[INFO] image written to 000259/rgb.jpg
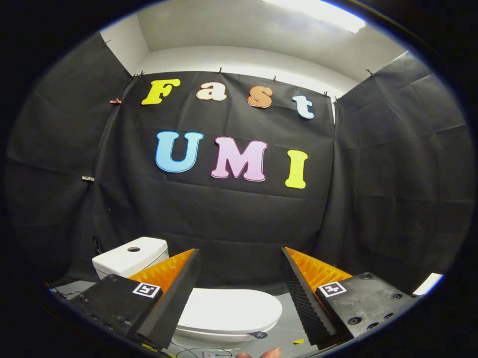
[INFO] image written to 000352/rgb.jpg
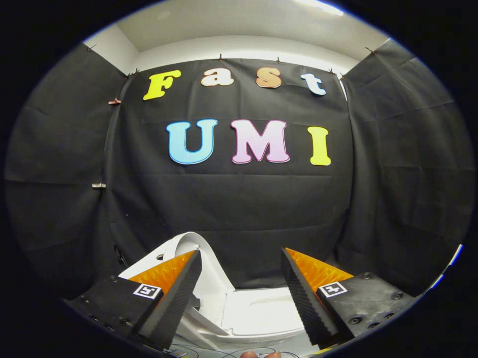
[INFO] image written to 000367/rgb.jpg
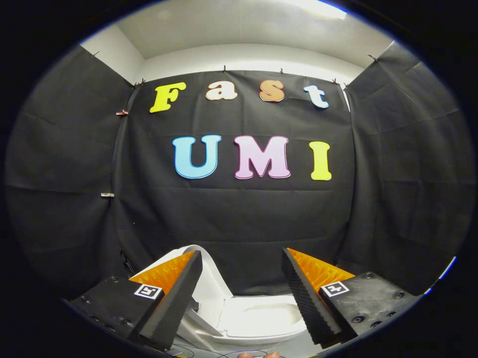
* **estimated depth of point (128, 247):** 871 mm
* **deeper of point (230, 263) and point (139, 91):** Point (139, 91)
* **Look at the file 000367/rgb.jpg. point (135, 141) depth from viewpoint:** 970 mm
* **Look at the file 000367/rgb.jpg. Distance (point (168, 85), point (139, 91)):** 302 mm
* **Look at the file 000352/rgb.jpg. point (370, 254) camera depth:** 687 mm
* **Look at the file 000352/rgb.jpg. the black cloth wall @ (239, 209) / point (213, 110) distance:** 710 mm
